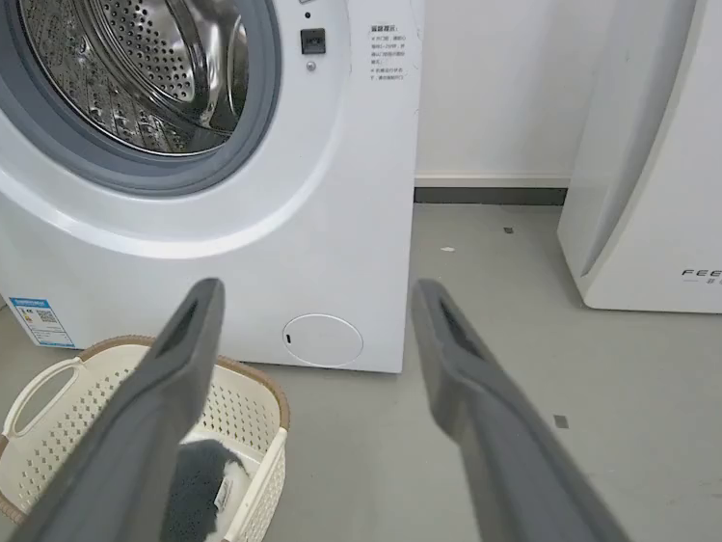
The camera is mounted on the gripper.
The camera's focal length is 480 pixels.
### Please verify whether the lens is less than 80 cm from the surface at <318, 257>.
Yes.

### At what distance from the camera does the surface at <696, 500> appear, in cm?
60.3 cm.

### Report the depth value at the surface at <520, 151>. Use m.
1.029 m.

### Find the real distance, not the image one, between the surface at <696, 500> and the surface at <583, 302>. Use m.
0.347 m.

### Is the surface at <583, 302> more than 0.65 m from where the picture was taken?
Yes.

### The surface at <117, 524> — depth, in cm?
5.9 cm.

